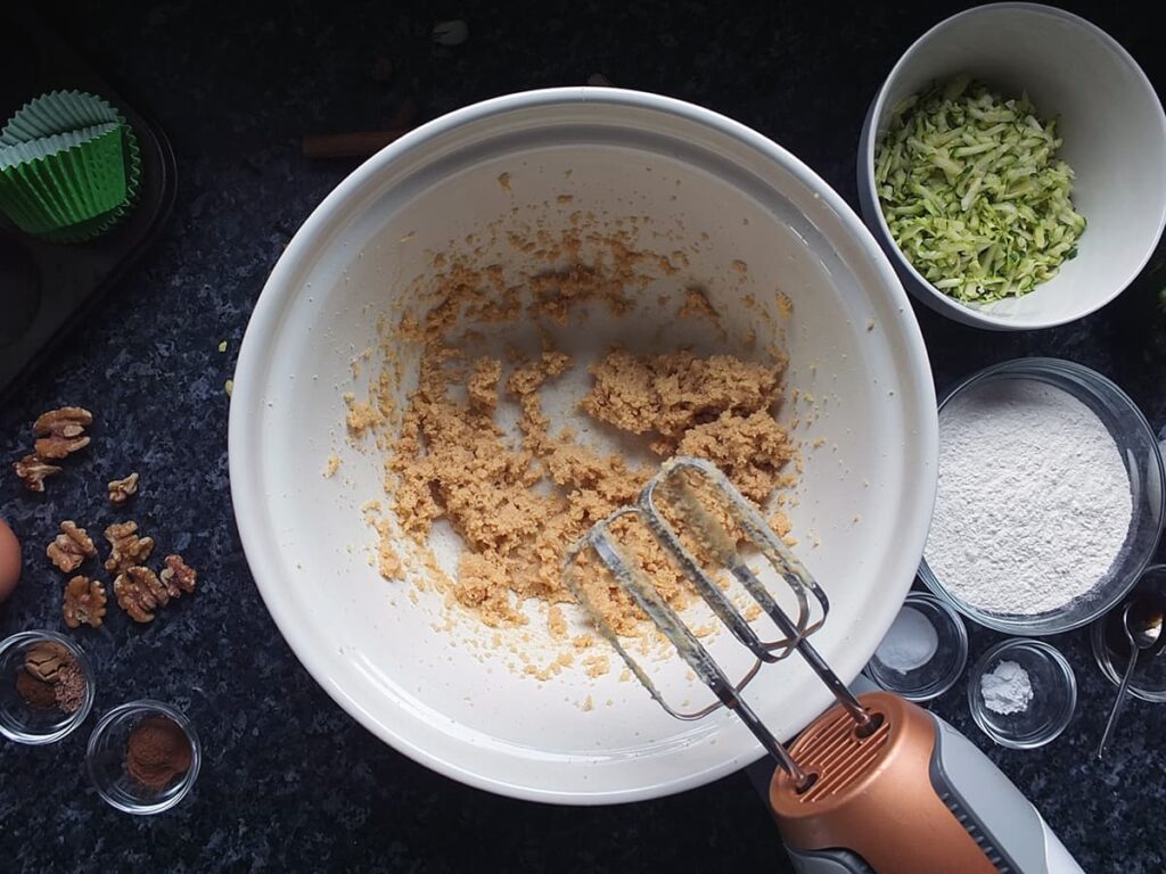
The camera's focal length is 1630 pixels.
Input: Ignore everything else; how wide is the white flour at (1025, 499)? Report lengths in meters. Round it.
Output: Best guess: 0.11 m.
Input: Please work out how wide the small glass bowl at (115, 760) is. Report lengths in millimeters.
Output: Looks like 55 mm.
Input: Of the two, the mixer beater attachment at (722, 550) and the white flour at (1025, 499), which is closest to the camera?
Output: The mixer beater attachment, I think.
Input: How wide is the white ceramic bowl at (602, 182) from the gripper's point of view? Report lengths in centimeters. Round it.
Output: About 30 cm, judging by the image.
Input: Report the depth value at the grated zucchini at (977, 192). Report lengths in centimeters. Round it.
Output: The camera is 76 cm from the grated zucchini at (977, 192).
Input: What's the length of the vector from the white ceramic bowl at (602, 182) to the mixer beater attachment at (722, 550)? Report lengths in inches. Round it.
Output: They're about 7 in apart.
